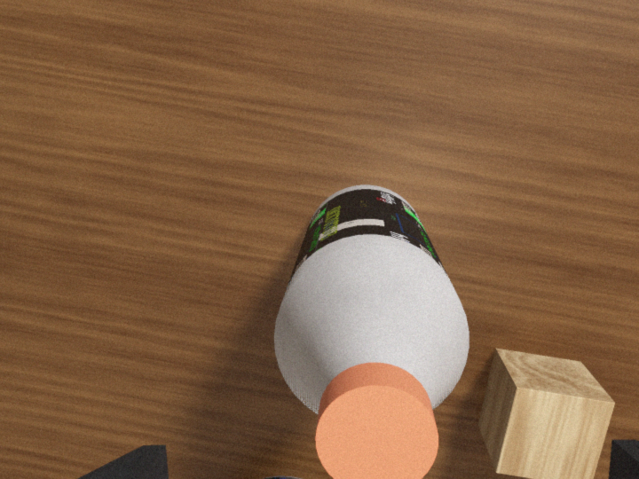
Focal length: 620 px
Tell me the distance between the camera and the bottle near 371,333.
a: 18 centimeters b: 37 centimeters c: 77 centimeters d: 160 centimeters
a

which is deeper the spot at 276,390 or the cube near 543,417
a: the cube near 543,417 b: the spot at 276,390
b

Tell me if the spot at 311,442 is farther away than the spot at 524,468.
a: No b: Yes
b

How far apart are the bottle near 371,333 and the cube near 543,417 in real space, point to point?
a: 18 centimeters b: 10 centimeters c: 5 centimeters
a

